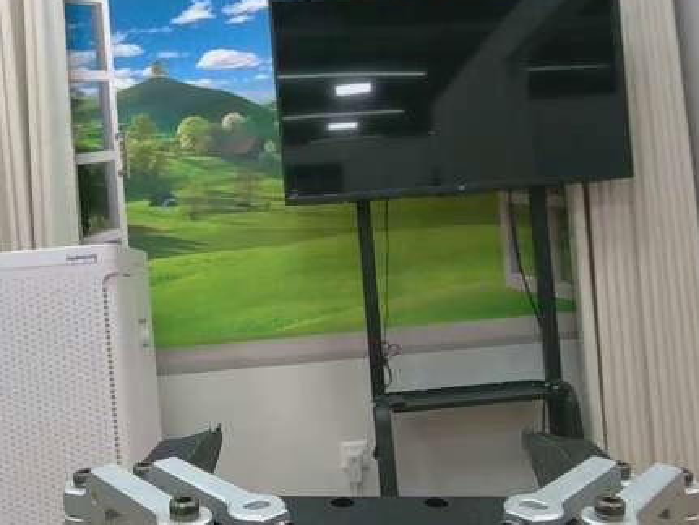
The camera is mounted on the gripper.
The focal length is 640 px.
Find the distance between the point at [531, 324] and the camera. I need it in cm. About 194.8 centimeters from the camera.
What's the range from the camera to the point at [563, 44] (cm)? Estimated at 174.9 centimeters.
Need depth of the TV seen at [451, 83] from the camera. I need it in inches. Looks like 68.3 inches.
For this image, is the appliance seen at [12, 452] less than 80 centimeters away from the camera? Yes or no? no
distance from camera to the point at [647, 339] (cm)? I'd say 180.3 centimeters.
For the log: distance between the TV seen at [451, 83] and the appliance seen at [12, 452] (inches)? 56.2 inches
